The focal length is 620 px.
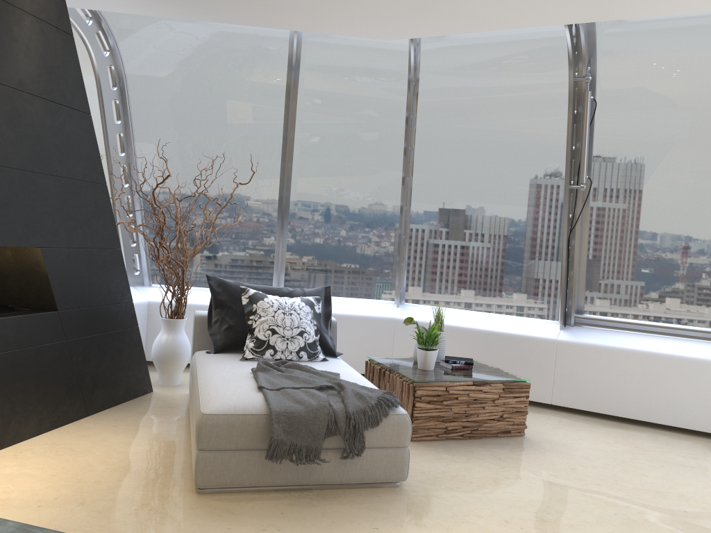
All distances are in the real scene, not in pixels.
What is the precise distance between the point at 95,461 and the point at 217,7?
3.07m

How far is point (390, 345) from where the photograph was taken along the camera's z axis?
20.0 feet

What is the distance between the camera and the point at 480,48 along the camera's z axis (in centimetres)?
533

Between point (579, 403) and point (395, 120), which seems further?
point (395, 120)

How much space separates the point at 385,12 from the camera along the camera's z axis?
417 cm

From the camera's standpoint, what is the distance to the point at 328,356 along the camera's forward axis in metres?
4.72

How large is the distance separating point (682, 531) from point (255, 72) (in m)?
4.84

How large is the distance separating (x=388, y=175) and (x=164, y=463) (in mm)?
3637

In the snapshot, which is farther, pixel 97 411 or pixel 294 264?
pixel 294 264

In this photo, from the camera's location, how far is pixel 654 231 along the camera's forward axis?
5.27m

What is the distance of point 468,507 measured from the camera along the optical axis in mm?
3205

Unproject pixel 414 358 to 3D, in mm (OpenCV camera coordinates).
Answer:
(467, 733, 4904)

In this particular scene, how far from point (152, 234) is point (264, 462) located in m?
3.67

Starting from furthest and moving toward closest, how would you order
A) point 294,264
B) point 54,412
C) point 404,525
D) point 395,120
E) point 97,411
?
point 294,264 > point 395,120 > point 97,411 > point 54,412 > point 404,525

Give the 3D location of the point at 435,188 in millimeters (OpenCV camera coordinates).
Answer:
(785, -771, 6077)

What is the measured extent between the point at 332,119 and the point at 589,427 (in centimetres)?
358

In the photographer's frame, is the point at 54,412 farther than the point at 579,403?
No

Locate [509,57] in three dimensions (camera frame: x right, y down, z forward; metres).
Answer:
(1.33, -1.80, 5.29)

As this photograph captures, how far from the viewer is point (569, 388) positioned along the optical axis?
5.33 meters

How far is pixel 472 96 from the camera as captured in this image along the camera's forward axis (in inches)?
222

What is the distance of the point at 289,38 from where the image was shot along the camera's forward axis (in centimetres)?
545

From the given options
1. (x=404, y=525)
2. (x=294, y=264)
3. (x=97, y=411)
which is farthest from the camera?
(x=294, y=264)

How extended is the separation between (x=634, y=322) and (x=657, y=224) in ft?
2.86
